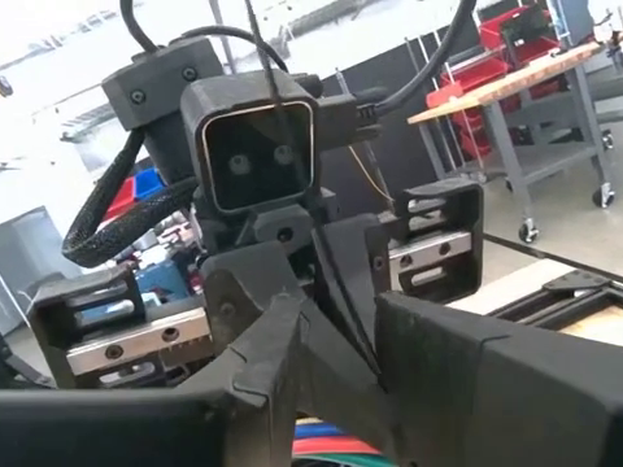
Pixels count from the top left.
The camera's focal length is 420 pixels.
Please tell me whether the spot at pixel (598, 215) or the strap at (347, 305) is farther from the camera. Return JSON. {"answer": "spot at pixel (598, 215)"}
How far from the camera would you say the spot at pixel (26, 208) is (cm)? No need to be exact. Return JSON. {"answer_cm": 431}
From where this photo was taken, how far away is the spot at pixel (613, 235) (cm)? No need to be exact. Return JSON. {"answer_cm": 253}
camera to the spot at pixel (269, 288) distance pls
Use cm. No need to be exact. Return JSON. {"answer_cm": 14}
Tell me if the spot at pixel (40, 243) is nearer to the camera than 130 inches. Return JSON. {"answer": false}
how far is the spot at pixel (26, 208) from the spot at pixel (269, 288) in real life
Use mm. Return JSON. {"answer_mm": 5153}
